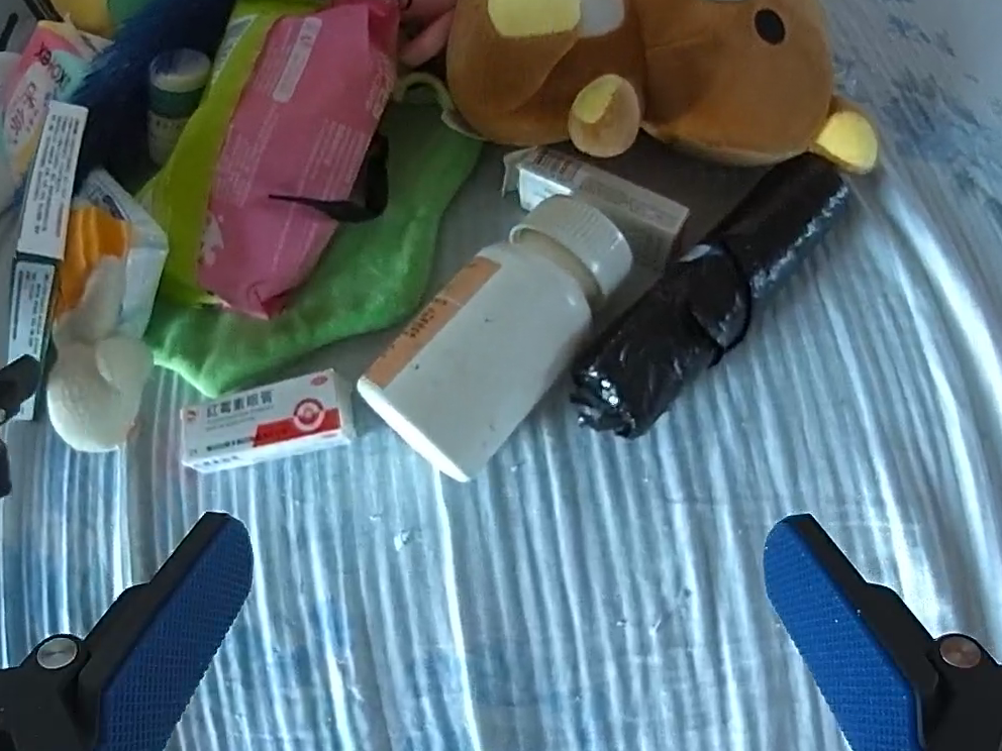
In image coordinates, is the white pill bottle located right or left of the pink wipes pack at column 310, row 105? Right.
The white carton at column 299, row 415 stays where it is. Does the white pill bottle need to be moved left or right to reach it? Left.
Is the white pill bottle under 3 cm across? Yes or no? No.
Considering only the vertical axis of the image, is the white pill bottle down or up from the pink wipes pack? Down.
In the image, to move the pink wipes pack to the white carton at column 299, row 415, is the direction down or up? Down.
